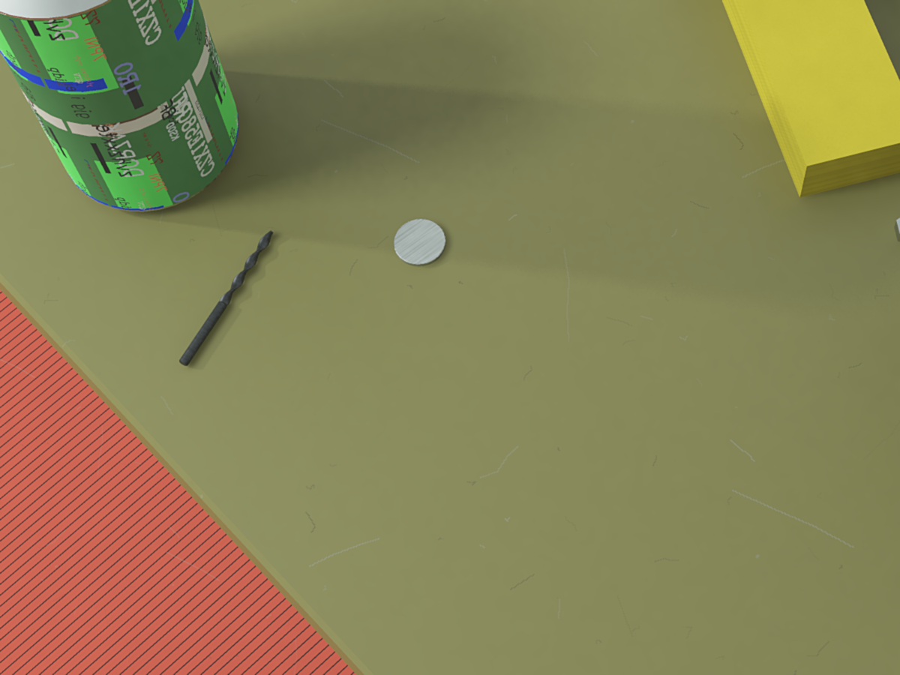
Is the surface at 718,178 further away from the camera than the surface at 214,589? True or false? False.
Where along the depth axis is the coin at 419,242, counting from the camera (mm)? 570
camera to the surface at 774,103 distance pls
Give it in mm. 571
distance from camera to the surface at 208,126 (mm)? 563
